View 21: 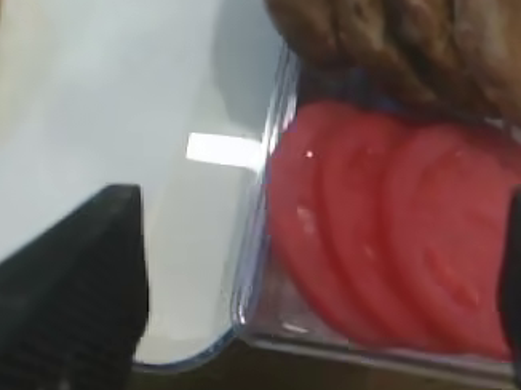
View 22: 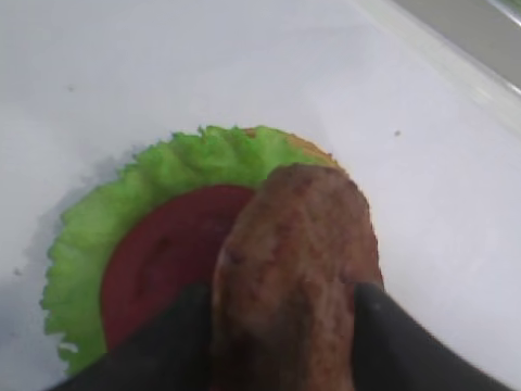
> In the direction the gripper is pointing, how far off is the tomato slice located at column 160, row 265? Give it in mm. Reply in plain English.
51 mm more.
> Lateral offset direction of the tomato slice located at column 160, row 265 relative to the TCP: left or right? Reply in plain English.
Left, judging by the image.
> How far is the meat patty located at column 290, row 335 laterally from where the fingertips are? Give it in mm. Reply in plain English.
Roughly 1 mm right for the meat patty located at column 290, row 335.
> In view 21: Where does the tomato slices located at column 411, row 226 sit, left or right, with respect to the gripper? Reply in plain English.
Right for the tomato slices located at column 411, row 226.
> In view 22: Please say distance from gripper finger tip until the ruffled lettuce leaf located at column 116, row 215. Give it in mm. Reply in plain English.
About 82 mm.
